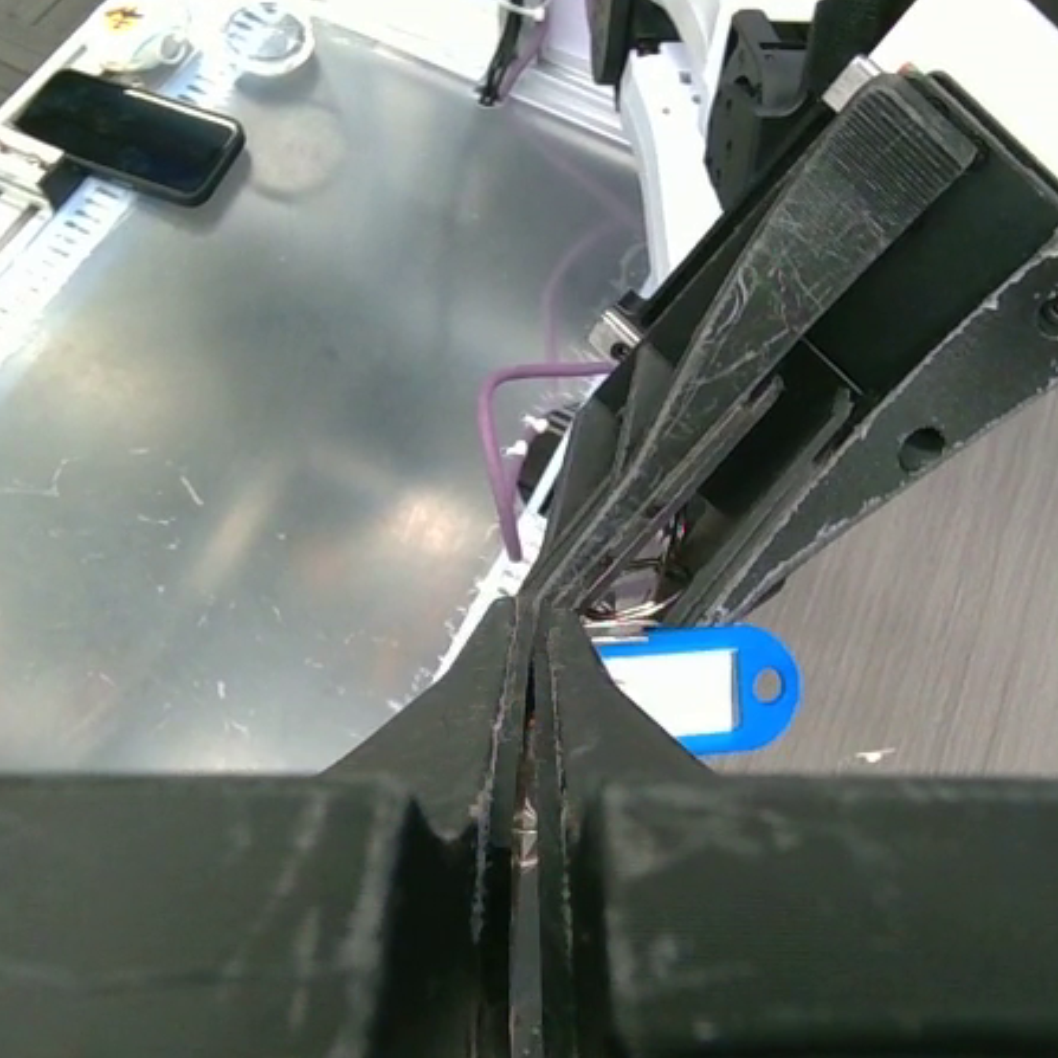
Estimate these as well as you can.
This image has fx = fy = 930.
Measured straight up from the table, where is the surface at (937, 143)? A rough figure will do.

Around 40 cm.

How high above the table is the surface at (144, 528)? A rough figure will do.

Around 0 cm.

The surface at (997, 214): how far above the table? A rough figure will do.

Around 39 cm.

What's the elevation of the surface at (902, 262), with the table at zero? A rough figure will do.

Around 38 cm.

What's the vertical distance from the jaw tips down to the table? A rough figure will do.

Around 37 cm.

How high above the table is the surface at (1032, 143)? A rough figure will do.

Around 39 cm.

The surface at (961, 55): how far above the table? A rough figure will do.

Around 40 cm.

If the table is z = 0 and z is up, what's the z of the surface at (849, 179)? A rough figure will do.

Around 39 cm.

